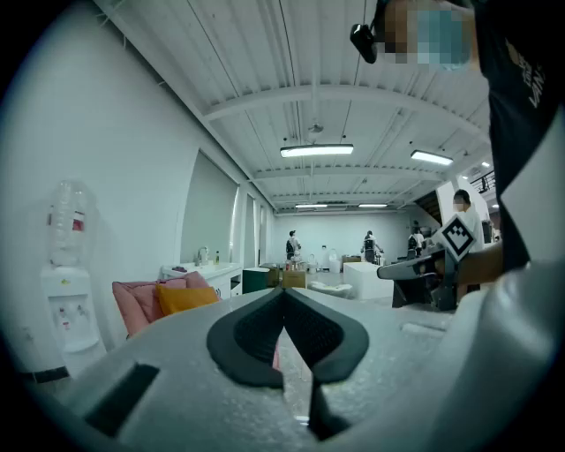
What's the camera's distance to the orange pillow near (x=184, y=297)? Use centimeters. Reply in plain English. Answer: The camera sees the orange pillow near (x=184, y=297) at a depth of 57.4 cm.
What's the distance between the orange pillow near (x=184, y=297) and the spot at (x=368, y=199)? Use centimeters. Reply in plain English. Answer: The distance separating the orange pillow near (x=184, y=297) and the spot at (x=368, y=199) is roughly 564.1 cm.
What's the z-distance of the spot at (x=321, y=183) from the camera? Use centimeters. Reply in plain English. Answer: Relative to the camera, the spot at (x=321, y=183) sits at a depth of 389.7 cm.
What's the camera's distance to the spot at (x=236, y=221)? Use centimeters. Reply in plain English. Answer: The camera is separated from the spot at (x=236, y=221) by 306.0 cm.
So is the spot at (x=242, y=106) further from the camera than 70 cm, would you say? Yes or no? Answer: Yes.
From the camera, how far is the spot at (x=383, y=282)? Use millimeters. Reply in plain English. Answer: Looking through the camera, the spot at (x=383, y=282) is about 2275 mm away.
